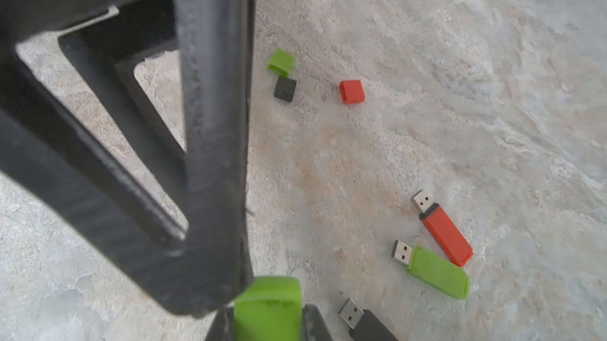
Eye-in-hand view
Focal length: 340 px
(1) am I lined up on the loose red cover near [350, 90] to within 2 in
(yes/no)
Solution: No
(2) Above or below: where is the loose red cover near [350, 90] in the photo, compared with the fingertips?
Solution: Above
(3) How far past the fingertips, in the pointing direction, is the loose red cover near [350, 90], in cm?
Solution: 19.6 cm
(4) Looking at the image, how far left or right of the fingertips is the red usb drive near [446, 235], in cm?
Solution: Right by 12.8 cm
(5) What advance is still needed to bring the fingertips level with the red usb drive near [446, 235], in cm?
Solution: 12.5 cm
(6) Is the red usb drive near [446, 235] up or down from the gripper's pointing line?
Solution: Down
